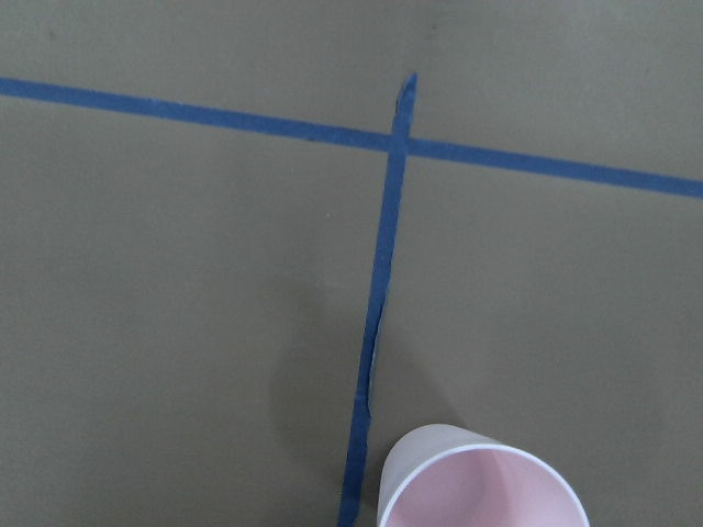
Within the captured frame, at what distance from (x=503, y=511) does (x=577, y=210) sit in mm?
160

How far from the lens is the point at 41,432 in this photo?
0.839 feet

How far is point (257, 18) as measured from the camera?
27.8 centimetres

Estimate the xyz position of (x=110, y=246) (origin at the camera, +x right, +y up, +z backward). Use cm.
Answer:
(-12.5, 1.0, -26.5)

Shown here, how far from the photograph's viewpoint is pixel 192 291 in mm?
264

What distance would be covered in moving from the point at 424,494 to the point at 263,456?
8.4cm

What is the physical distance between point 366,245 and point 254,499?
14.0cm

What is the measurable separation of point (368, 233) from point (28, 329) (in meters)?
0.181

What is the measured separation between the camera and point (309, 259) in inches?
10.53

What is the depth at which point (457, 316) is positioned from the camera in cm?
26.7

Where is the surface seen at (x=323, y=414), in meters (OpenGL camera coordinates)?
(-0.015, -0.076, -0.261)

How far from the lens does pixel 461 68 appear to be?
0.917 feet

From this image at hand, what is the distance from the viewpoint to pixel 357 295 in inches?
10.50

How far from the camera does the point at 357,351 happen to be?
0.264 metres

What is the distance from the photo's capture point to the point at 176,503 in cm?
25.4

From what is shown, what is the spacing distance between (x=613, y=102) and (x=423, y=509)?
0.240 m

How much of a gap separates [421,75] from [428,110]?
0.020 meters

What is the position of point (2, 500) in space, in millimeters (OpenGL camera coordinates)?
(-174, -116, -252)
